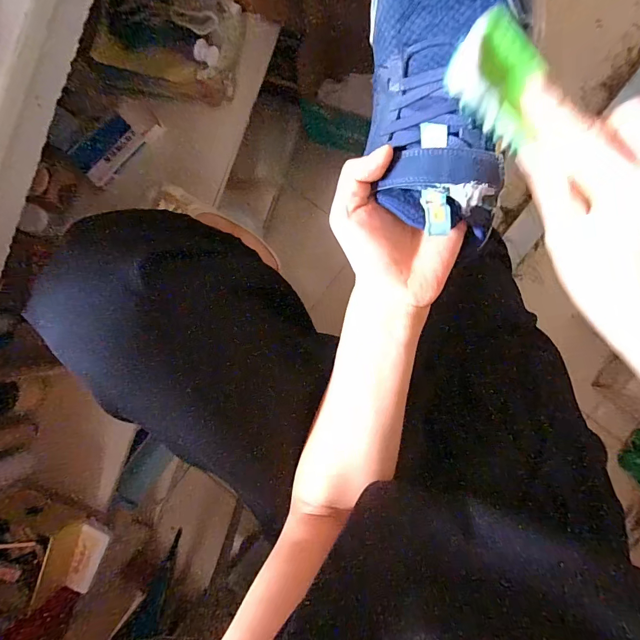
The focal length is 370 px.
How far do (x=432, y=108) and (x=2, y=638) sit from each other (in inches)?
31.74

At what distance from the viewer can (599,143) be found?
0.20 m

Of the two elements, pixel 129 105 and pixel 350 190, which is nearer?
pixel 350 190

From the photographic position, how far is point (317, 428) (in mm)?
318

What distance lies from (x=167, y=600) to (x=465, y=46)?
136.6 cm

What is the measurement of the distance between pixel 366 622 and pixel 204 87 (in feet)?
2.42

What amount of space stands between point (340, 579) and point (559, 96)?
0.991ft

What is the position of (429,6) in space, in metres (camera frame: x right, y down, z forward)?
(0.059, -0.170, 0.202)

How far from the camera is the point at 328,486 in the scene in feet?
0.99

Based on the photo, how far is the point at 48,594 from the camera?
0.56 metres

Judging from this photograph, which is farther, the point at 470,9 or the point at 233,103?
the point at 233,103

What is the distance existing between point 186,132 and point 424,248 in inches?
22.40

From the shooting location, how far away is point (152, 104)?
0.63 metres

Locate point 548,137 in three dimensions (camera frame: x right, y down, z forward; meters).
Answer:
(0.130, -0.104, 0.213)

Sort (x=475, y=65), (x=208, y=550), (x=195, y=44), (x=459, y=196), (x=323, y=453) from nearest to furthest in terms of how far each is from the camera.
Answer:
(x=475, y=65) → (x=459, y=196) → (x=323, y=453) → (x=195, y=44) → (x=208, y=550)

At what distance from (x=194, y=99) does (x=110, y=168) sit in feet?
0.61

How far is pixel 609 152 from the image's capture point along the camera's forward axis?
198mm

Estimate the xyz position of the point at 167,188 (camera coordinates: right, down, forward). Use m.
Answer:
(-0.245, -0.211, 0.599)

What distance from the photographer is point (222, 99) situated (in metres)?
0.64

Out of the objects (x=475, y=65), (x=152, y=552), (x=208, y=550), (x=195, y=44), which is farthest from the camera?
(x=208, y=550)

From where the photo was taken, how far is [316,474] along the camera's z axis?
0.31 meters

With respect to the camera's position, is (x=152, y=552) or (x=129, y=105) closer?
(x=129, y=105)

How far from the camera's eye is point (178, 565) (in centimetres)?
107.0
